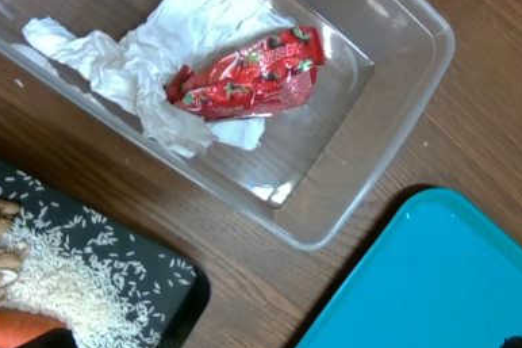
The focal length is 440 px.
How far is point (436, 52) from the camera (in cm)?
30.4
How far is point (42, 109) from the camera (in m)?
0.331
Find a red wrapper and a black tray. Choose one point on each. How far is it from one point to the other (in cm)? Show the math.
Red wrapper: pixel (256, 83), depth ≈ 30.9 cm
Black tray: pixel (181, 298), depth ≈ 37.0 cm
Difference in the image plane ≈ 17.8 cm
Depth difference = 37.0 − 30.9 = 6.1 cm
Straight-line distance = √(difference in the image plane² + depth difference²) = √(17.8² + 6.1²) = 18.8 cm
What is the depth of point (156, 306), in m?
0.364
